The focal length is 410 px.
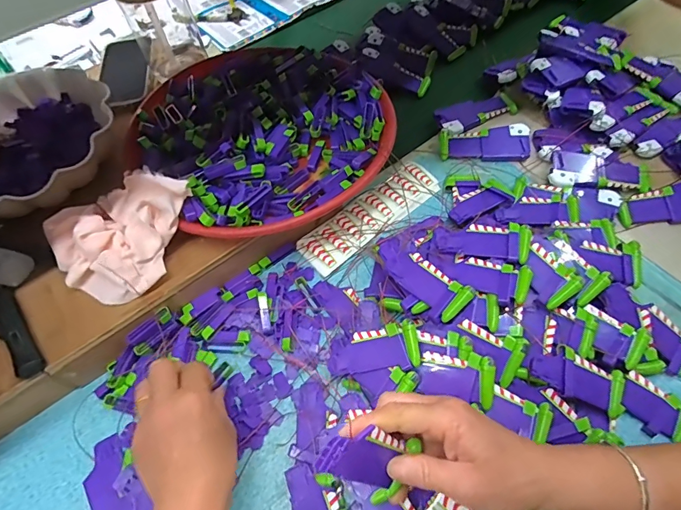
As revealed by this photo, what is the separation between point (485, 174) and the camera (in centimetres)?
55.0

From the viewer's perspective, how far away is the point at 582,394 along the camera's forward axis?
0.371 meters

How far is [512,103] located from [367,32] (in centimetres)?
28.9

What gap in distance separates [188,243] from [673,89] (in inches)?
27.08

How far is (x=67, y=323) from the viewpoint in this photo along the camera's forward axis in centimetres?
40.7

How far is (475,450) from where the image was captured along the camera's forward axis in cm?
26.7

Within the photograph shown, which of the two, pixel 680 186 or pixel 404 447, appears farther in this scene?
pixel 680 186

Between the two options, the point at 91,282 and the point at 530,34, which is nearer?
the point at 91,282

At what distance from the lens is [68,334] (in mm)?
400

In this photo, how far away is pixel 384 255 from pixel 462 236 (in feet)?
0.283

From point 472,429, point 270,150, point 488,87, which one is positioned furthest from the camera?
point 488,87

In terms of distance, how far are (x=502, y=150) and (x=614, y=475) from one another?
0.397 meters

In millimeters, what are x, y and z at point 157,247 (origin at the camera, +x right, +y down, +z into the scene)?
(-179, -8, 406)

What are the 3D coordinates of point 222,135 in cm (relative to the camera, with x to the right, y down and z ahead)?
(-13.3, -13.5, 46.2)

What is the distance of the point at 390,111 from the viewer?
501mm

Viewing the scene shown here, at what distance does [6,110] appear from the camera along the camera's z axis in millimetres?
538

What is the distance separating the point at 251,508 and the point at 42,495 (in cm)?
19.4

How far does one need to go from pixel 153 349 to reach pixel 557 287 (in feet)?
1.346

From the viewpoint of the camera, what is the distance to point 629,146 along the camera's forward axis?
0.532 m

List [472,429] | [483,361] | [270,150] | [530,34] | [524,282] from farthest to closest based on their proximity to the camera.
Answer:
[530,34] → [270,150] → [524,282] → [483,361] → [472,429]

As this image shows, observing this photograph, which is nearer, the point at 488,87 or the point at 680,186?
the point at 680,186

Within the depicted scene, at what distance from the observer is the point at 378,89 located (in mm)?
508

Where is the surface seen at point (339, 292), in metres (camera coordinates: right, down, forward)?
(-0.001, 0.042, 0.464)
